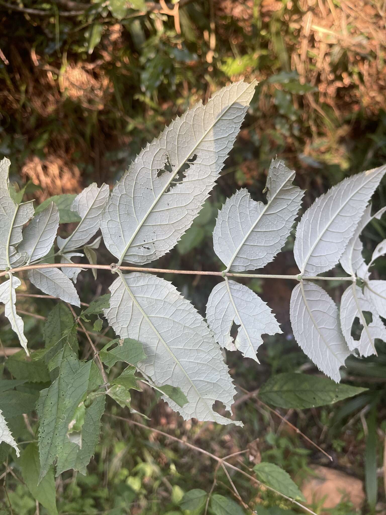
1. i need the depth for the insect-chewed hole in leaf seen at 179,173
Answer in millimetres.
~218 millimetres.
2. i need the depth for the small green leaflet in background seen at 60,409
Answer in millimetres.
~208 millimetres.
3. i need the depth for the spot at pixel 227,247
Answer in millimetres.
~225 millimetres.
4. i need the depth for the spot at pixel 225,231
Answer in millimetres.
~223 millimetres.
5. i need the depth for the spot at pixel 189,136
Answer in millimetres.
~201 millimetres.
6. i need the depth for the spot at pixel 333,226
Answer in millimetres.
~223 millimetres.
